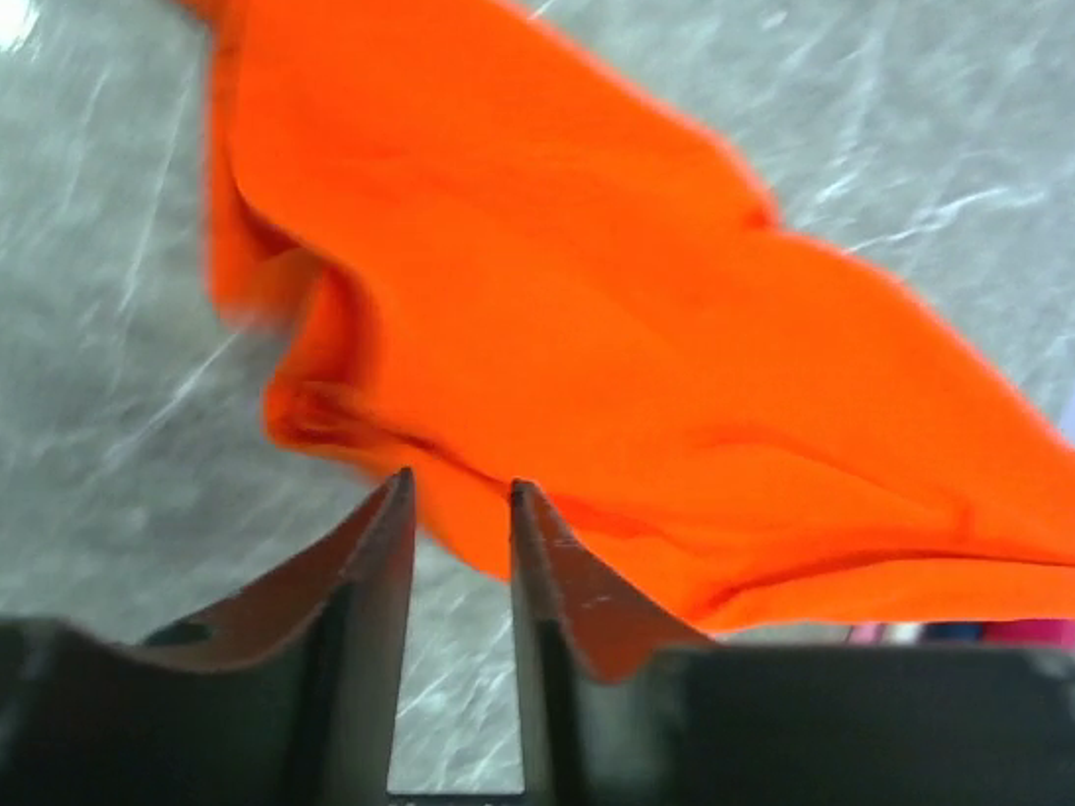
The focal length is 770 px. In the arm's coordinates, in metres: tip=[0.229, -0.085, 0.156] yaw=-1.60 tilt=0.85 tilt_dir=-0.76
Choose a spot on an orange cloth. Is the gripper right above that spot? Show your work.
Orange cloth: at (527, 274)
Going straight down, the gripper lands at: (221, 356)
Gap right in the picture ≈ 0.119 m
Gap up in the picture ≈ 0.021 m
Picture right, in the arm's axes = (cos(yaw), sin(yaw)) = (cos(-1.60), sin(-1.60)) = (-0.029, -1.000)
Picture up, in the arm's axes = (-sin(yaw), cos(yaw)) = (1.000, -0.029)
Move = gap right × picture right + gap up × picture up = 0.119 × (-0.029, -1.000) + 0.021 × (1.000, -0.029) = (0.018, -0.120) m
Target = tip + move = (0.229, -0.085) + (0.018, -0.120) = (0.247, -0.205) m
Distance to move = √(0.018² + (-0.120)²) = 0.121 m
Lined up (within 0.02 m)? 0.121 ≥ 0.02, so no
